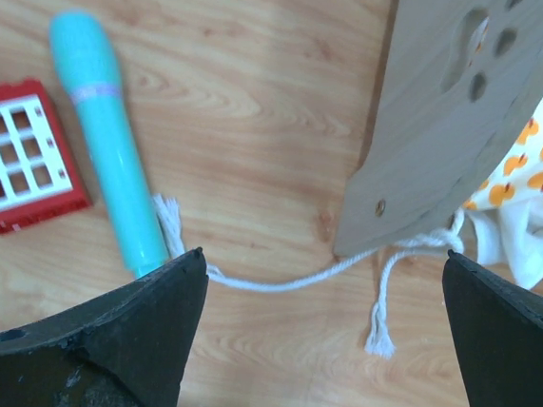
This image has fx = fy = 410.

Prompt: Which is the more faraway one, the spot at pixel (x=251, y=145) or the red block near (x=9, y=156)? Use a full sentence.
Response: For the spot at pixel (x=251, y=145) versus the red block near (x=9, y=156), the deeper object is the spot at pixel (x=251, y=145).

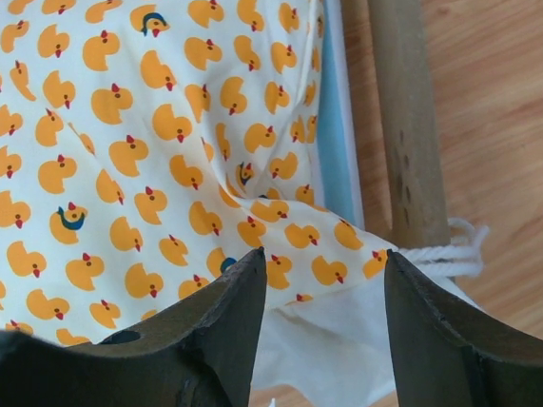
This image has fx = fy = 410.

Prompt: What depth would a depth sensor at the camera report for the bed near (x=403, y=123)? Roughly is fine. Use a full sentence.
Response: The scene depth at the bed near (x=403, y=123) is 8 inches.

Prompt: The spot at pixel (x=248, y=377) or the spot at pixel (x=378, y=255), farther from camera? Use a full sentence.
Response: Looking at the spot at pixel (x=248, y=377) and the spot at pixel (x=378, y=255), the one further back is the spot at pixel (x=378, y=255).

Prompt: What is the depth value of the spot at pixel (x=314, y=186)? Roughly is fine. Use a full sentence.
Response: The camera is separated from the spot at pixel (x=314, y=186) by 10 inches.

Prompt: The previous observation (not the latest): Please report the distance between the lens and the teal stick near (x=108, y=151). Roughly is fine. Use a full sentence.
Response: From where the picture was taken, the teal stick near (x=108, y=151) is about 13 inches away.

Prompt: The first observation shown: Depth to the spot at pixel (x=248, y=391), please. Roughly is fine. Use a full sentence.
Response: Measured from the camera, the spot at pixel (x=248, y=391) is 13 inches away.

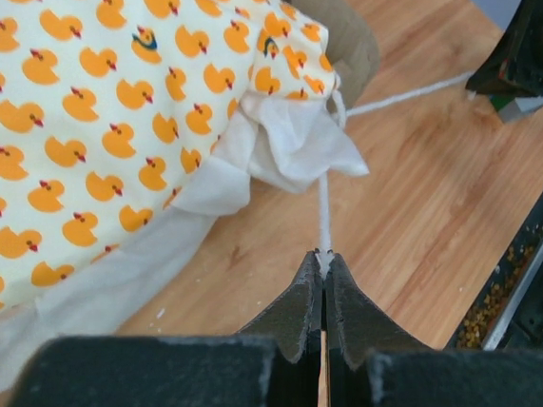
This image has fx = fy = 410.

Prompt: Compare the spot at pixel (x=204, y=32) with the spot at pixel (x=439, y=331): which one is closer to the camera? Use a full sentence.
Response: Between the spot at pixel (x=439, y=331) and the spot at pixel (x=204, y=32), the nearer to the camera turns out to be the spot at pixel (x=204, y=32).

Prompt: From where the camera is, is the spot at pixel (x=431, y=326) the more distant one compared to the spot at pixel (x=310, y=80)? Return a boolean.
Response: true

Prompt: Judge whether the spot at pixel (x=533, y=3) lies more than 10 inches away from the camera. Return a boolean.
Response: true

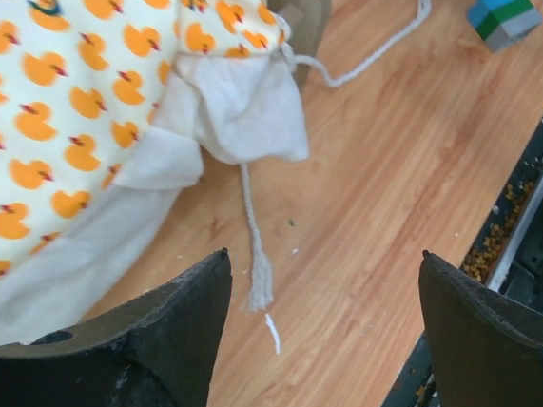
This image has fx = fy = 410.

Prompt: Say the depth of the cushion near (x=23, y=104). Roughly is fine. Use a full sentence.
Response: The scene depth at the cushion near (x=23, y=104) is 8 inches.

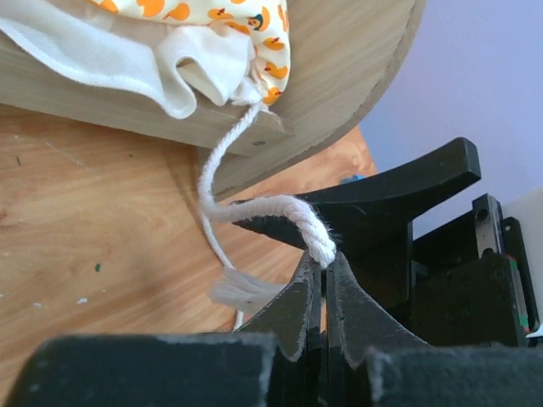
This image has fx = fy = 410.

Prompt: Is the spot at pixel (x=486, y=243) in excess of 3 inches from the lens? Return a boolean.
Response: true

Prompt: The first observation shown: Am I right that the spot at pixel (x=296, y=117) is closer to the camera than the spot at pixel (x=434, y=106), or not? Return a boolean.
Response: false

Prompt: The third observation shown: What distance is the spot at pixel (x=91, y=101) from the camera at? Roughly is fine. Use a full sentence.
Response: The spot at pixel (x=91, y=101) sits 8 inches from the camera.

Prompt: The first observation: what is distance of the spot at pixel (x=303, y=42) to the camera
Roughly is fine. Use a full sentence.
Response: The spot at pixel (x=303, y=42) has a depth from the camera of 16 inches.

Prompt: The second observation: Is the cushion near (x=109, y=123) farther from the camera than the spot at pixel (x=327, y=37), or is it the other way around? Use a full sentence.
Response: Of the cushion near (x=109, y=123) and the spot at pixel (x=327, y=37), the more remote from the camera is the spot at pixel (x=327, y=37).

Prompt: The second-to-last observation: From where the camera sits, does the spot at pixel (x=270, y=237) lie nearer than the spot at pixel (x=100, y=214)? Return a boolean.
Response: false

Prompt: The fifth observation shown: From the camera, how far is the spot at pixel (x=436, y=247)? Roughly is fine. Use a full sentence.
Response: The spot at pixel (x=436, y=247) has a depth from the camera of 7 inches.

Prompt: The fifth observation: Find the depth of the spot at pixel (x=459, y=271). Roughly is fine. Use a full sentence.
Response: Looking through the camera, the spot at pixel (x=459, y=271) is about 6 inches away.

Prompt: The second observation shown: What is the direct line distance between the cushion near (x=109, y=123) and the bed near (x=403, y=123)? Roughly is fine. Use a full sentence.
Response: Measured point to point, the cushion near (x=109, y=123) and the bed near (x=403, y=123) are 6 inches apart.

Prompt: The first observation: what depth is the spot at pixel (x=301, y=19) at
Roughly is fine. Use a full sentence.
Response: Along the camera's viewing axis, the spot at pixel (x=301, y=19) is 17 inches out.

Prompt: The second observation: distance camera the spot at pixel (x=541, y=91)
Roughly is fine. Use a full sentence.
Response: The distance between the camera and the spot at pixel (x=541, y=91) comes out to 13 inches.

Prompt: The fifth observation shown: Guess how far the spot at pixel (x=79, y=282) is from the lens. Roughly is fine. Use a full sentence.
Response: The spot at pixel (x=79, y=282) lies at roughly 12 inches from the camera.

